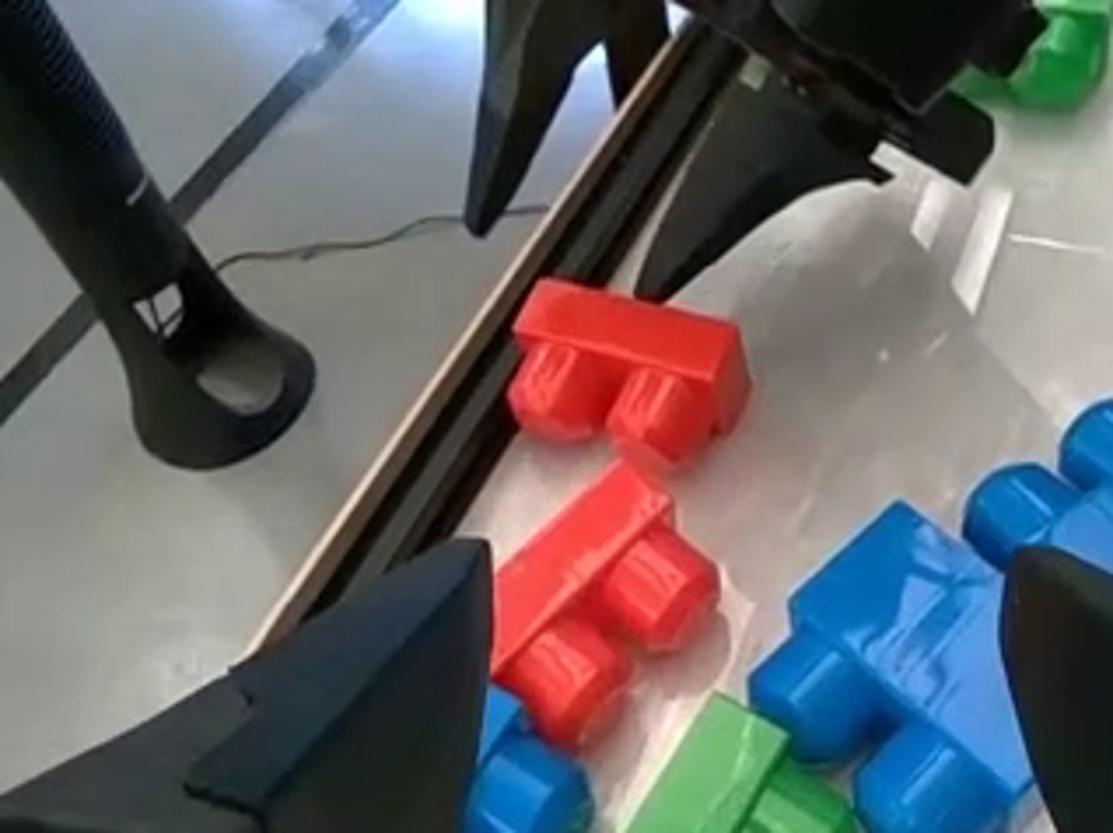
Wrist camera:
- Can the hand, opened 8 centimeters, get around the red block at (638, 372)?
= Yep.
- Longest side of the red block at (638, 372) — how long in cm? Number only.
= 6.4
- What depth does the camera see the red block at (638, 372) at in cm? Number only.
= 30.9
